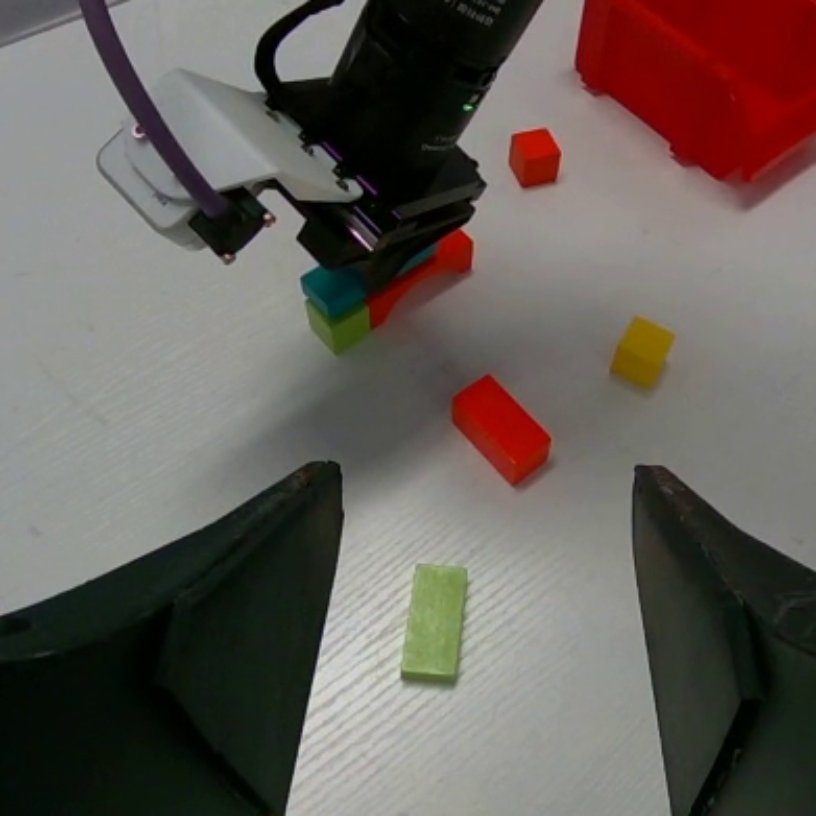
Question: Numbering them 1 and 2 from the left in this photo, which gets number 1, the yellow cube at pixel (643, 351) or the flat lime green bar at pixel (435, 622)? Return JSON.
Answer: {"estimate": "the flat lime green bar"}

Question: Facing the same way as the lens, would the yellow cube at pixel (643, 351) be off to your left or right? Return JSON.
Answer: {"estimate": "right"}

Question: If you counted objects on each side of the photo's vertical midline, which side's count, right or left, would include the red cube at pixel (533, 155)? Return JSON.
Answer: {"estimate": "right"}

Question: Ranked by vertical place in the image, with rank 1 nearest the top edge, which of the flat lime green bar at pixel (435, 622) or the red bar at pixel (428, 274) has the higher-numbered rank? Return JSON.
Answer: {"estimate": "the flat lime green bar"}

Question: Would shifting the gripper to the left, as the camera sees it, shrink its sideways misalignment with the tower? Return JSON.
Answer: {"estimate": "yes"}

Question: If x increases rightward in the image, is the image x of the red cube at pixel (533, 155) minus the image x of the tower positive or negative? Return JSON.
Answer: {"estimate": "positive"}

